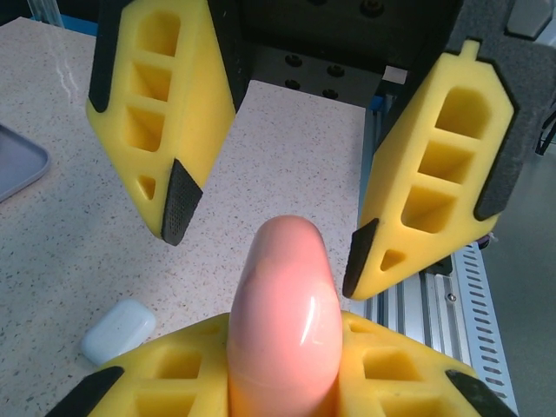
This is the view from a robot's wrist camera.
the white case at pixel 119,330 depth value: 29.4 centimetres.
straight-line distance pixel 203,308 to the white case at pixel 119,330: 7.9 centimetres.
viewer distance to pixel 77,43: 63.3 centimetres.
